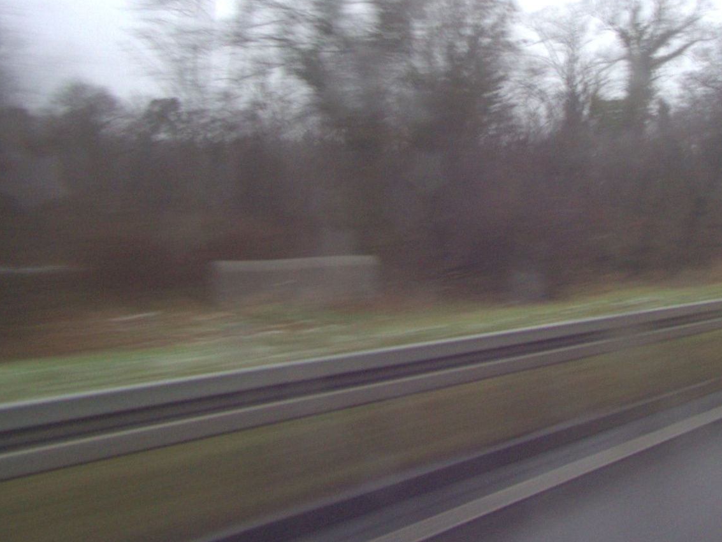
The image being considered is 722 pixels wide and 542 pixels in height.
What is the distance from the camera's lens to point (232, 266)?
712 inches

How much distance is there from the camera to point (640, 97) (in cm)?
4300

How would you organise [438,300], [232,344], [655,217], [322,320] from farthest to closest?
1. [655,217]
2. [438,300]
3. [322,320]
4. [232,344]

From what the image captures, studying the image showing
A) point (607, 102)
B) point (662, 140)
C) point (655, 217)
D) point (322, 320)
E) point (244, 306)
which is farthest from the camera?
point (607, 102)

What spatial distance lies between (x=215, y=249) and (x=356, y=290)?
4083 millimetres

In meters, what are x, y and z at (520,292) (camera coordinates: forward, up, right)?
(19.27, -0.66, 4.98)

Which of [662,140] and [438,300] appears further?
[662,140]

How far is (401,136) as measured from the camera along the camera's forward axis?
18642 millimetres

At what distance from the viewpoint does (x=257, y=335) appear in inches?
535

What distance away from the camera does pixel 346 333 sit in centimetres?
1388

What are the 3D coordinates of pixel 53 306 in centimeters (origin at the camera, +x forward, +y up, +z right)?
(1575, -74, -696)

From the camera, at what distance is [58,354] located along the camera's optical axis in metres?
12.1

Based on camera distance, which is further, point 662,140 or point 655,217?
point 655,217

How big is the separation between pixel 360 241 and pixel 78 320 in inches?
281

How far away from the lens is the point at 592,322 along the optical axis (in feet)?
24.2

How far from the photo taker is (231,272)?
60.5ft

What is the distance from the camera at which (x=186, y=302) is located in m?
17.3

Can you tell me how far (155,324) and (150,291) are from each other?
270 cm

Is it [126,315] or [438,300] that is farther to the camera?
[438,300]

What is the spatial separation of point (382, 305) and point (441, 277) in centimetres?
726

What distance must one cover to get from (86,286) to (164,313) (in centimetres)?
237

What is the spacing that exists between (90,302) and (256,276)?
14.0 ft

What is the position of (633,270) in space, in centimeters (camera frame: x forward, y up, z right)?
(2597, 1, 1170)
